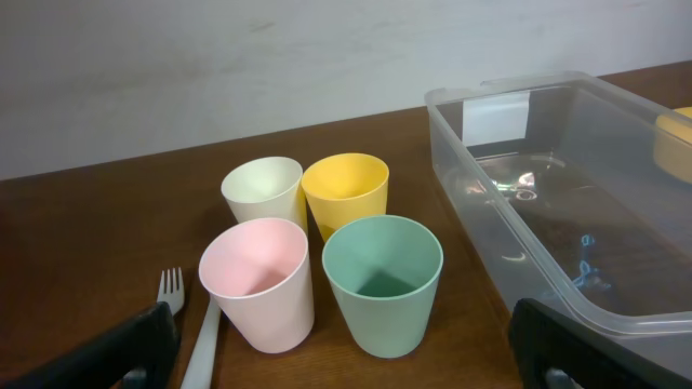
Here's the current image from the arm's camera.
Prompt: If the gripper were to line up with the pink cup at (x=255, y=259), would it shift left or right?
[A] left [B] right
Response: A

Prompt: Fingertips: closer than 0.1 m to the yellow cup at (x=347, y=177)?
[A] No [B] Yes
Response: A

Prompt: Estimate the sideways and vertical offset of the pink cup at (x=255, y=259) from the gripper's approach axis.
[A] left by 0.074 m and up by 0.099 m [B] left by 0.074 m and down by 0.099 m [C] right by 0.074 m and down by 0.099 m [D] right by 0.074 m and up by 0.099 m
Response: B

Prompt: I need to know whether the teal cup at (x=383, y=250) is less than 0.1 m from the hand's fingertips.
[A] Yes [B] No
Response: B

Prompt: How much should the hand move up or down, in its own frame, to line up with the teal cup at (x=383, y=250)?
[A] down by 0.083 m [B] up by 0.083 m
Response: A

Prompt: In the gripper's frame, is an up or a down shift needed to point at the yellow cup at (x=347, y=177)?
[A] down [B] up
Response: A

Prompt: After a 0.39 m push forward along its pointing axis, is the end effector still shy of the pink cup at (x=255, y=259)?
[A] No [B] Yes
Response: A

